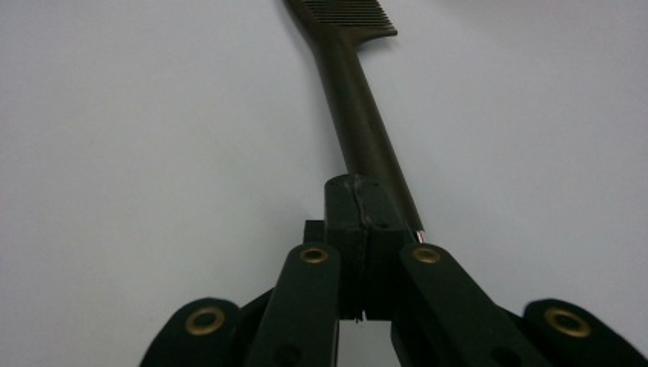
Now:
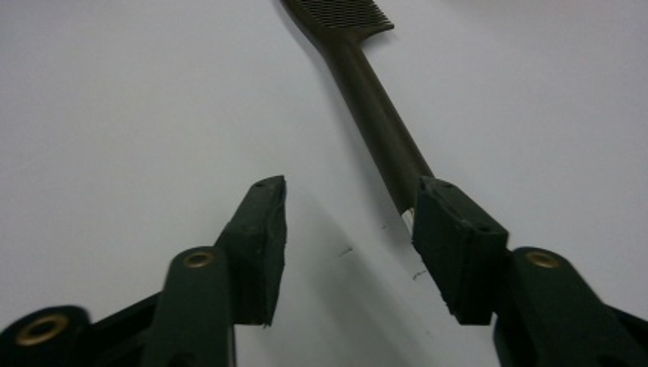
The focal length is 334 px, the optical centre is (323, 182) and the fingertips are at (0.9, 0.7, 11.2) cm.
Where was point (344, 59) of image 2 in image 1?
[334, 60]
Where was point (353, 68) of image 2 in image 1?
[342, 70]
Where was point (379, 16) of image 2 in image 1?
[383, 20]
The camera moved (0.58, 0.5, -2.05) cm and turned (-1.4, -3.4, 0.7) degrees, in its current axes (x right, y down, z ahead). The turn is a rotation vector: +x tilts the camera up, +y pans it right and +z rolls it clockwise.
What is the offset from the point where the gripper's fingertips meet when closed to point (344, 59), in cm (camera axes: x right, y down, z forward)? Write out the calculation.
Match in image 1: (334, 60)
Lens distortion: small
With the camera's turn undone = (334, 60) rotated by (1.4, 3.4, -0.7) degrees = (353, 50)
Disparity in x = 353 − 344 = 9 px, too small to triangulate
Depth by eye ≈ 16.4 cm
Right of the camera = (x − centre x) × depth ÷ focal length = (344 − 323) × 16.4 ÷ 334 = 1.0 cm
Down from the camera = (y − centre y) × depth ÷ focal length = (59 − 182) × 16.4 ÷ 334 = -6.0 cm
Offset = (right, down, depth) − fingertips = (1.0, -6.0, 16.4) − (0.9, 0.7, 11.2) = (0.1, -6.7, 5.2) cm
Between the fingers? no
